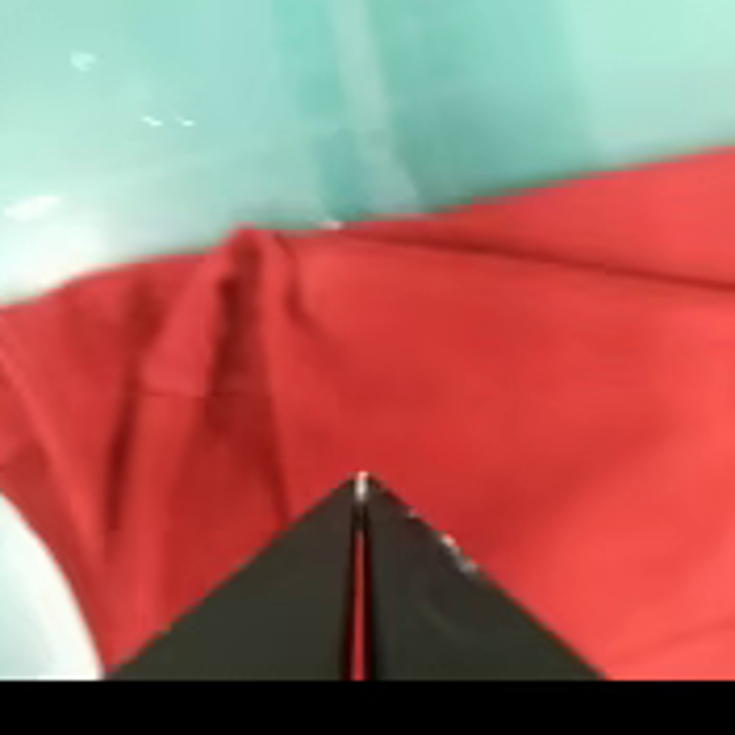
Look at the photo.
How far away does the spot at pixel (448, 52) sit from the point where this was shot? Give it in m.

0.271

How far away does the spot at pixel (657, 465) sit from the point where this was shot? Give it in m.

0.276

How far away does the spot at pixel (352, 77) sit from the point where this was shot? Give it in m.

0.269

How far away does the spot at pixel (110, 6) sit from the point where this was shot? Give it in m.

0.263

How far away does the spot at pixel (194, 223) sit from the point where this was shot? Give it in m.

0.267

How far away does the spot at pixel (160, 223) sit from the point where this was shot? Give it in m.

0.266

